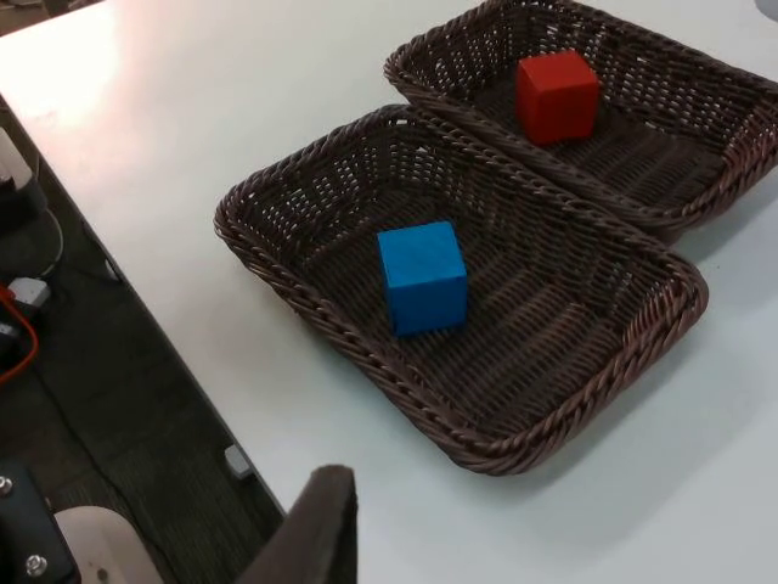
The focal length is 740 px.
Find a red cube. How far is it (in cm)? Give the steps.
Pixel: (557, 88)
Edges: (550, 55), (564, 139)
Size in pixels = √((564 − 550)² + (139 − 55)²) = 85 px
True size ≈ 6.6 cm
Distance = focal length × true size ÷ size in pixels = 740 × 6.6 ÷ 85 = 57.5 cm
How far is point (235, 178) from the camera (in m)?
0.62
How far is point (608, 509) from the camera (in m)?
0.41
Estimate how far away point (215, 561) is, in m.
1.19
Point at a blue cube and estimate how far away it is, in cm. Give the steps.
Pixel: (426, 274)
Edges: (415, 226), (433, 329)
Size in pixels = √((433 − 415)² + (329 − 226)²) = 105 px
True size ≈ 6.8 cm
Distance = focal length × true size ÷ size in pixels = 740 × 6.8 ÷ 105 = 47.9 cm
